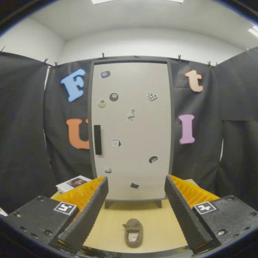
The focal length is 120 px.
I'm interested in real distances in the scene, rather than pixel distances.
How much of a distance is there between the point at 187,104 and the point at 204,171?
0.85m

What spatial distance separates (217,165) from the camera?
3.496 ft

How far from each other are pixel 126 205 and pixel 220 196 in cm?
116.0

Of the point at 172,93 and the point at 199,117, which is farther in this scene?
the point at 199,117

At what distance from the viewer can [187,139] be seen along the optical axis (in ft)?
3.52

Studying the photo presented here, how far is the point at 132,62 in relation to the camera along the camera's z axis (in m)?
0.50

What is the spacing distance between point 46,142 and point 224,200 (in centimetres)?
137.3

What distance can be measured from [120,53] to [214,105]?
3.979 feet

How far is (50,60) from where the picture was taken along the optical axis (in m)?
1.00

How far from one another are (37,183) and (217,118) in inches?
78.37

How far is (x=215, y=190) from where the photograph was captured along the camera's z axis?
1.01 meters

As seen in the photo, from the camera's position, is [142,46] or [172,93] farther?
[142,46]

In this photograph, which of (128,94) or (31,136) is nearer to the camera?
(128,94)

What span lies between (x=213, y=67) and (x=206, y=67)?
115 mm

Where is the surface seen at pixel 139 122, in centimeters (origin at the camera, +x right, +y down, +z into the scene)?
(4.7, -3.0, 51.9)

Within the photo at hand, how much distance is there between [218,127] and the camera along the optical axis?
1.05 metres

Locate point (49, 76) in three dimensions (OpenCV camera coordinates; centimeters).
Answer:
(-89.0, -68.4, 104.0)

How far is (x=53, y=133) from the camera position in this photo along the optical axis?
1047 mm

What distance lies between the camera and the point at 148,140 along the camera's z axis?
1.722 feet

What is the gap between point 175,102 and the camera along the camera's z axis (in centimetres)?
107.2

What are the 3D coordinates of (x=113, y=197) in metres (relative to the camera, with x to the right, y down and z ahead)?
(-0.086, 0.423, 0.562)
